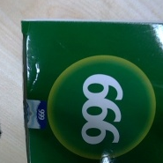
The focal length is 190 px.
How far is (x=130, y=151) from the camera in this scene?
0.101m

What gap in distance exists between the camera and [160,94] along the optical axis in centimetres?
9.6

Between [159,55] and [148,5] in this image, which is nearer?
[159,55]

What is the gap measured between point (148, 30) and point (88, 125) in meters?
0.054

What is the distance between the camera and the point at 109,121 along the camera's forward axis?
97mm

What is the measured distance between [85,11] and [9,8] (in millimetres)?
63

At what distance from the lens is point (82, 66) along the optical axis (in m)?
0.092

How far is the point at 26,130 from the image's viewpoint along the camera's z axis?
9.7cm

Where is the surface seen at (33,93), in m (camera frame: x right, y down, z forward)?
(-0.023, 0.006, 0.093)

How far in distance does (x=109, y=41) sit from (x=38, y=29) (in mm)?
33

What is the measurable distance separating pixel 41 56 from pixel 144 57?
0.049 m

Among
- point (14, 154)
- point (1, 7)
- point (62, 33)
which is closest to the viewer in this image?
point (62, 33)

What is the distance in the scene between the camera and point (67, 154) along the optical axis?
0.100 m

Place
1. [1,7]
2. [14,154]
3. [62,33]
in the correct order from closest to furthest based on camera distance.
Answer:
[62,33] → [1,7] → [14,154]

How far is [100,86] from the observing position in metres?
0.094

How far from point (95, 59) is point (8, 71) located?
10.3cm

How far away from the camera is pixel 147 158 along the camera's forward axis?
102 millimetres

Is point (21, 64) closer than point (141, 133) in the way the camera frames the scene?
No

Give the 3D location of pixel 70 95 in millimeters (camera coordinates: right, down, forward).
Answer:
(-6, 7, 94)

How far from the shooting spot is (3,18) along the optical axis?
157mm

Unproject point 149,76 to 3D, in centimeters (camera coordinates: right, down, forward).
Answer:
(3.2, -0.2, 9.4)

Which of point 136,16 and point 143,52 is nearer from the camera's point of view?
point 143,52

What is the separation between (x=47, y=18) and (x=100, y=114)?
3.95 inches
